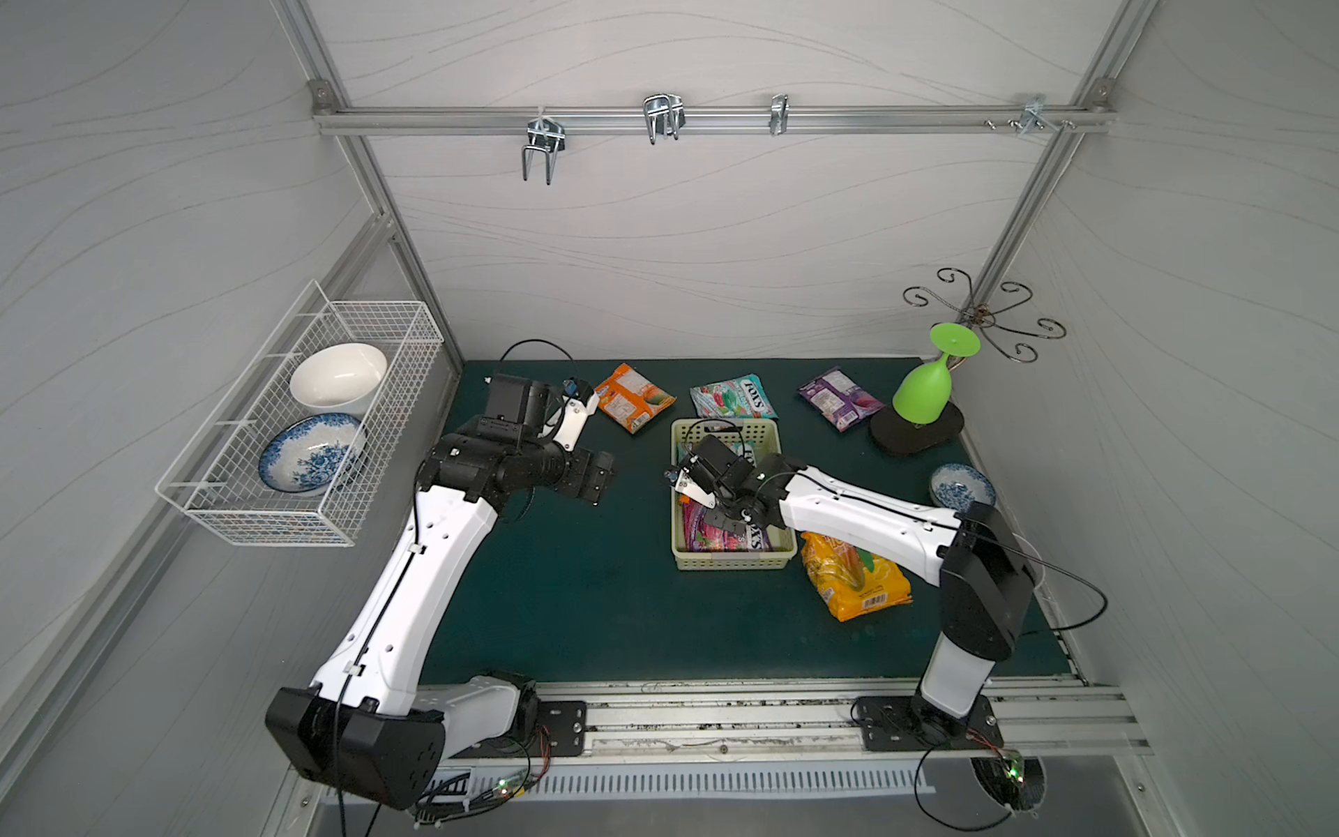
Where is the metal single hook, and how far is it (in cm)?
(779, 123), 80.2 cm
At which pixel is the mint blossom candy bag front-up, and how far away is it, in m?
(746, 396), 1.153 m
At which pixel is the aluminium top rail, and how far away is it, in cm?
(326, 116), 78.0 cm
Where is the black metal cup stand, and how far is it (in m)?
(973, 317), 0.880 m
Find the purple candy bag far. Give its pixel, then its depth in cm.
(840, 399), 115.0 cm
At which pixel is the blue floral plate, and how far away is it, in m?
(305, 455), 0.657 m
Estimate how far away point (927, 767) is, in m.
0.725
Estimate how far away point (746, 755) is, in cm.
73.4
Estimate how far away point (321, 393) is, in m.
0.704
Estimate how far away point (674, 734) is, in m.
0.750
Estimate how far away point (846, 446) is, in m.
1.092
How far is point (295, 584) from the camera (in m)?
0.729
